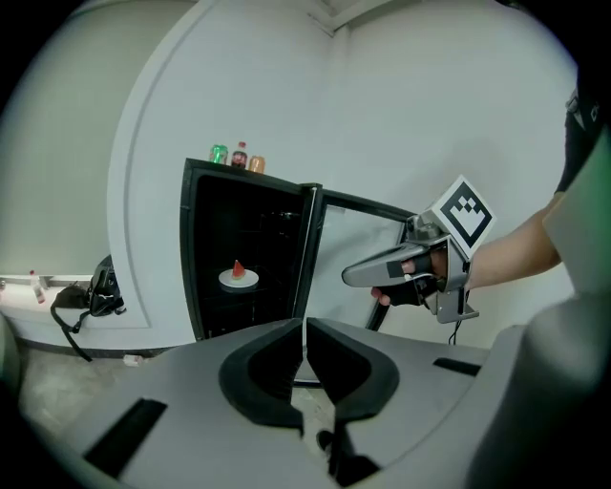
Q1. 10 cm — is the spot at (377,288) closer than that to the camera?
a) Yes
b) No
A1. b

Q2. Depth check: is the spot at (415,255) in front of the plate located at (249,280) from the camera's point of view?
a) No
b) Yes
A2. b

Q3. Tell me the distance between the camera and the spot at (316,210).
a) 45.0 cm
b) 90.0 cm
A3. a

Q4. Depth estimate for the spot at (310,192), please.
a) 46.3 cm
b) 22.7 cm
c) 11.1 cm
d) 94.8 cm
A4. a

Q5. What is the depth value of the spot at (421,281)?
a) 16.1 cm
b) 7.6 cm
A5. a

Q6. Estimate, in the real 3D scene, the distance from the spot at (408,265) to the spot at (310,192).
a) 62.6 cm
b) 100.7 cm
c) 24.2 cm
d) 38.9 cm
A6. d

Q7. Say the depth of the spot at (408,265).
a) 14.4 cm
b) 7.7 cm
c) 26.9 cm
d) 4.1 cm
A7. a

